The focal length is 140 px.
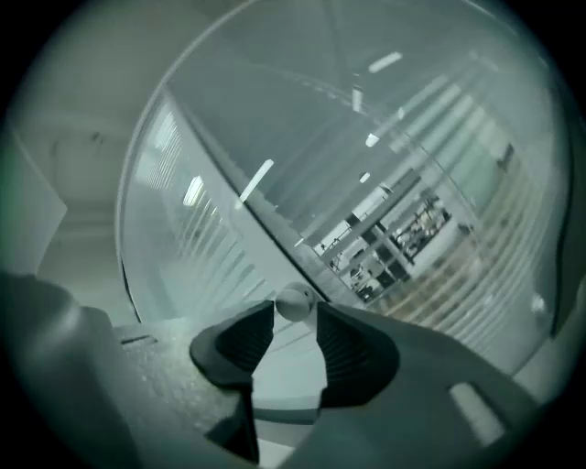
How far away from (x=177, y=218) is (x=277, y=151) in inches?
9.46

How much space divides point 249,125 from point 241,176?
0.074m

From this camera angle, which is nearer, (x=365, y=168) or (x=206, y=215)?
(x=365, y=168)

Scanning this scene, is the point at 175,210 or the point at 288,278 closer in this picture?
the point at 288,278

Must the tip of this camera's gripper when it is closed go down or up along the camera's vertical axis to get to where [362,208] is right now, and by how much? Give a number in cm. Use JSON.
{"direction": "up", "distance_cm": 7.6}

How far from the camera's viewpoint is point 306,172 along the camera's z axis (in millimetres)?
130

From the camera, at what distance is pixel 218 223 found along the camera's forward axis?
0.182 metres

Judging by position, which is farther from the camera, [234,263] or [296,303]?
[234,263]

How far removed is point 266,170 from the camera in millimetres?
144

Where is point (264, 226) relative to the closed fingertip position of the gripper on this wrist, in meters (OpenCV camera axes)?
(-0.022, -0.060, 0.027)

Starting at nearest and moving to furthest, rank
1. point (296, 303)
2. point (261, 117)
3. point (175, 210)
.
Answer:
point (296, 303) → point (261, 117) → point (175, 210)

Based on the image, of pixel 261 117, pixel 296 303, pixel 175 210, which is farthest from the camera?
pixel 175 210

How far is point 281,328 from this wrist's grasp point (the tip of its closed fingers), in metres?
0.077

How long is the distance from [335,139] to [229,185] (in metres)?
0.123

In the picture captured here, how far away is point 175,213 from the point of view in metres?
0.229

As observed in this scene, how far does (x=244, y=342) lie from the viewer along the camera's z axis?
0.062m

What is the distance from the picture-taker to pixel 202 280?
0.685ft

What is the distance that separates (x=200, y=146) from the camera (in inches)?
6.46

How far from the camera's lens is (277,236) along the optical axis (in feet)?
0.443

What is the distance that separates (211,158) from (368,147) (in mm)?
191

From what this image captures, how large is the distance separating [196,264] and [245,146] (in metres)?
0.208

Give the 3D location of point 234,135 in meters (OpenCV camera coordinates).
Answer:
(-0.082, -0.138, 0.161)

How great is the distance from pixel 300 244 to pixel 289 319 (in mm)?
69

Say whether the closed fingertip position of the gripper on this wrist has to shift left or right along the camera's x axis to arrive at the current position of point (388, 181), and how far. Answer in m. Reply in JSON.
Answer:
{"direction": "right", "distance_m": 0.093}

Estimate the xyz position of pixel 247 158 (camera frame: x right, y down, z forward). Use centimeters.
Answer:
(-5.6, -9.2, 15.2)

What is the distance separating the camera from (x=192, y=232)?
20.7 cm

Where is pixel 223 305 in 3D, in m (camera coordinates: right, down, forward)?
(-0.113, 0.116, 0.194)
